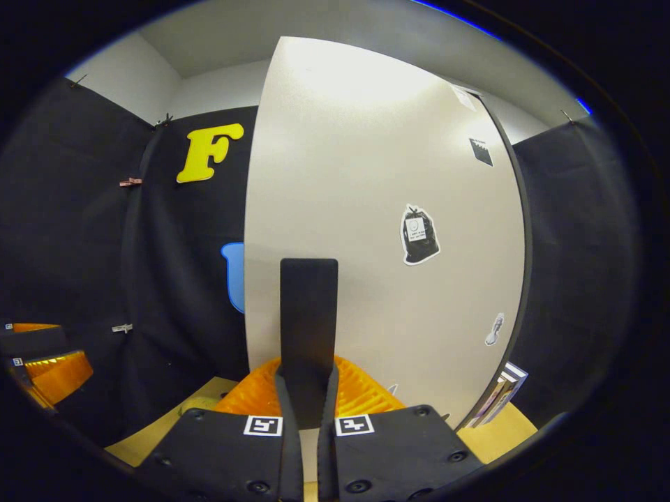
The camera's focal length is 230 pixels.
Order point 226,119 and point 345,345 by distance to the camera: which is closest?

Point 345,345.

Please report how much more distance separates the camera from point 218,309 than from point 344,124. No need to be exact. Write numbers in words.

Fifty-one centimetres.

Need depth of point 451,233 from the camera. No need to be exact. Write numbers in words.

Nineteen centimetres.

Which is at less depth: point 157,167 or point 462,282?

Point 462,282.

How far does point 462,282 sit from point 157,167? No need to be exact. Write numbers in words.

One hundred thirteen centimetres.

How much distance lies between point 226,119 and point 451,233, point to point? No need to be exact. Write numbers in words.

One hundred three centimetres.

